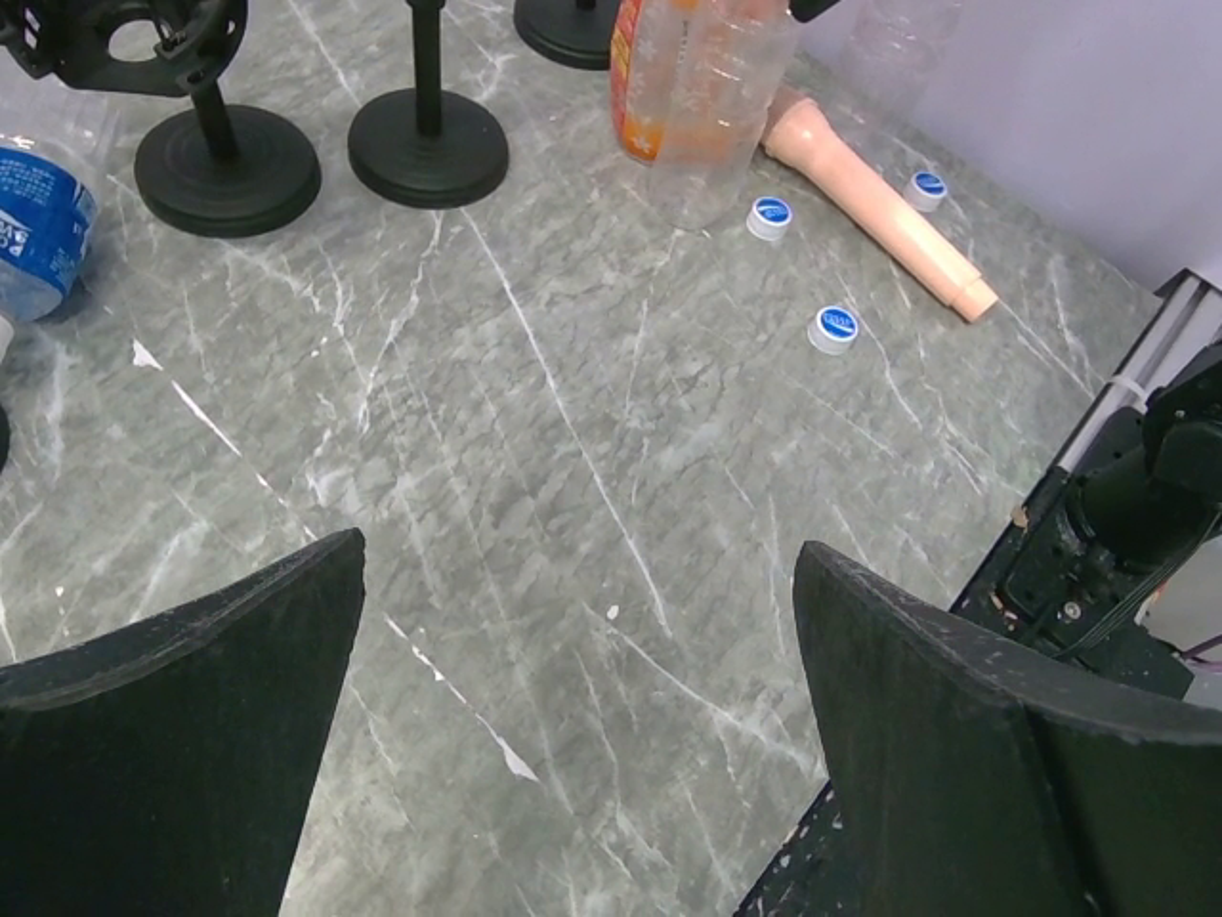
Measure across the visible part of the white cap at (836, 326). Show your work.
Real size ≈ 3.3 cm
Opposite edges: (819, 348), (850, 311)
Size in pixels = sqrt((850 - 819)^2 + (348 - 311)^2) = 48 px
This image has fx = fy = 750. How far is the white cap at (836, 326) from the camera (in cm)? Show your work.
Distance = focal length * real size / size in pixels = 750 * 3.3 / 48 = 51.6 cm
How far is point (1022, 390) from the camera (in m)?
0.517
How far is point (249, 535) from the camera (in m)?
0.375
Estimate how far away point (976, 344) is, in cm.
53.0
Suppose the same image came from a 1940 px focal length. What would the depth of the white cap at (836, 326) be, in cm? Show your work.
Distance = focal length * real size / size in pixels = 1940 * 3.3 / 48 = 133.4 cm
